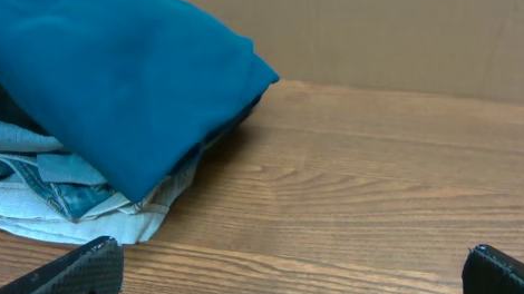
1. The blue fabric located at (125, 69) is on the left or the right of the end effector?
left
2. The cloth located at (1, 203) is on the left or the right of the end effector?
left
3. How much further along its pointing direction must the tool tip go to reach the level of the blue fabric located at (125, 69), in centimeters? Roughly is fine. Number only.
18
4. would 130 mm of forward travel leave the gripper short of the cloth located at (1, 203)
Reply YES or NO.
YES
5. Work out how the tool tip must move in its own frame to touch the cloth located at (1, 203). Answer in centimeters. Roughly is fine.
left by 25 / down by 12 / forward by 17
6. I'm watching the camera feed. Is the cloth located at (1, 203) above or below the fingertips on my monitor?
above
